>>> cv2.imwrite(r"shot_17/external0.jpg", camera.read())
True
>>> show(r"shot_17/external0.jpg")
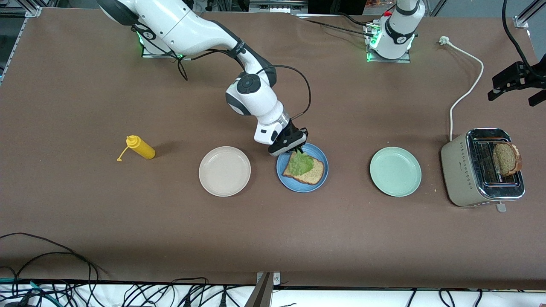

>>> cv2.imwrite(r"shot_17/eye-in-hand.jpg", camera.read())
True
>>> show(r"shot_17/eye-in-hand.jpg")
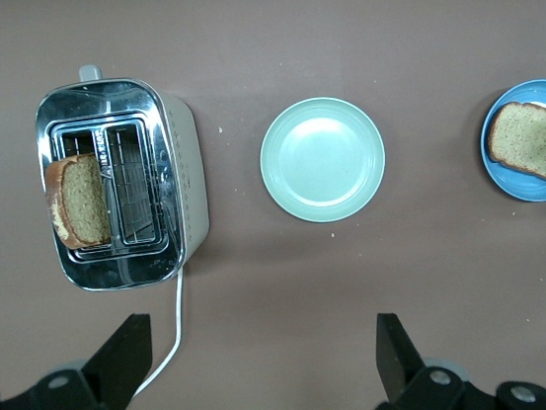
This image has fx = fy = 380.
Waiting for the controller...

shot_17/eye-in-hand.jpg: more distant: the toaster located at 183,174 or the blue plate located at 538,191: The blue plate.
